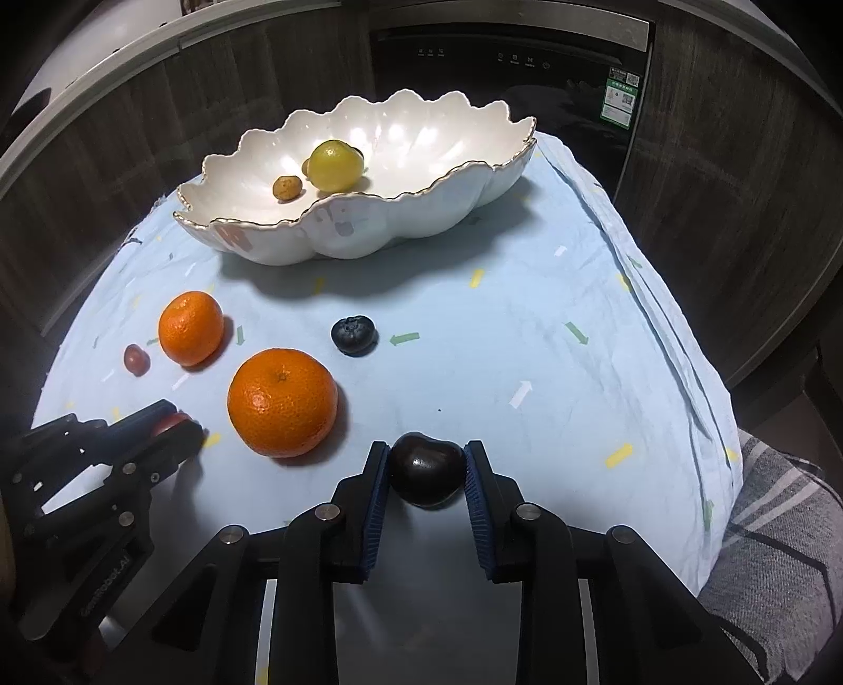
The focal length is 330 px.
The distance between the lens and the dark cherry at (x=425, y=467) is 10.6 cm.
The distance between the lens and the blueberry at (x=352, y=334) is 15.3 cm.
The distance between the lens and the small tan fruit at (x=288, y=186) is 23.5 cm.
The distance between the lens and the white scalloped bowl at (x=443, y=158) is 26.1 cm.
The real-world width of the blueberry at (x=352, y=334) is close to 2.2 cm.
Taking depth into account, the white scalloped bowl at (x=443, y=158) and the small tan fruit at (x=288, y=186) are 14.4 cm apart.
